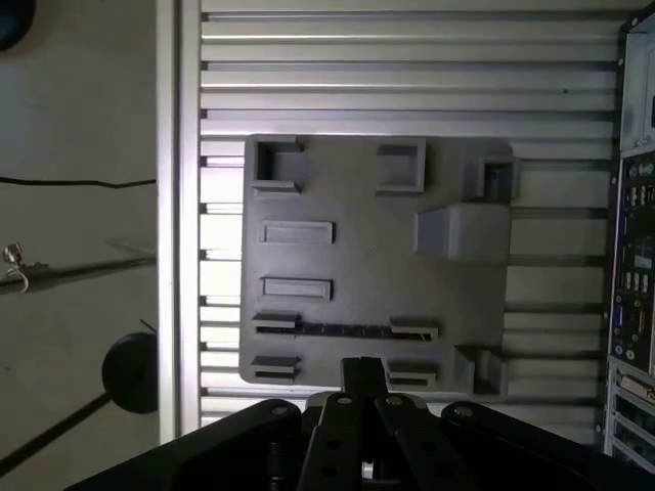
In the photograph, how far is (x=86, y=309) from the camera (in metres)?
1.165

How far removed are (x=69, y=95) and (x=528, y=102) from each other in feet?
4.093

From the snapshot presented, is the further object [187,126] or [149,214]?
[149,214]

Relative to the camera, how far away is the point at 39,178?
115.0 centimetres

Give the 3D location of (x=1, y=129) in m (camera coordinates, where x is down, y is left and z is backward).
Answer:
(-0.346, 0.938, -1.148)

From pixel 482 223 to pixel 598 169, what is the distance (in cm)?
20.7

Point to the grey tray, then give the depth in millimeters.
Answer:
[358,257], 329 millimeters

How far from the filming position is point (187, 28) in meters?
0.335

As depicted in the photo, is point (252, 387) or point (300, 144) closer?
point (300, 144)

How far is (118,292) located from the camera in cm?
116.0

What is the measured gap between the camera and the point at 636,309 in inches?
11.45

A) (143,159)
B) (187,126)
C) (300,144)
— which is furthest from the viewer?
(143,159)

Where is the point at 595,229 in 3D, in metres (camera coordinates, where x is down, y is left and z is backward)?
(-0.017, -0.218, -0.328)

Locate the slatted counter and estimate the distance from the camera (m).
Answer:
(409, 61), 0.327 m

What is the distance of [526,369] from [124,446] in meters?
1.264

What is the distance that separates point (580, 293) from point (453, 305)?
107mm

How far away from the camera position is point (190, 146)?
33.9 centimetres

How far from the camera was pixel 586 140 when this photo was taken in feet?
1.063

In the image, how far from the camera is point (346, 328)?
0.331 m
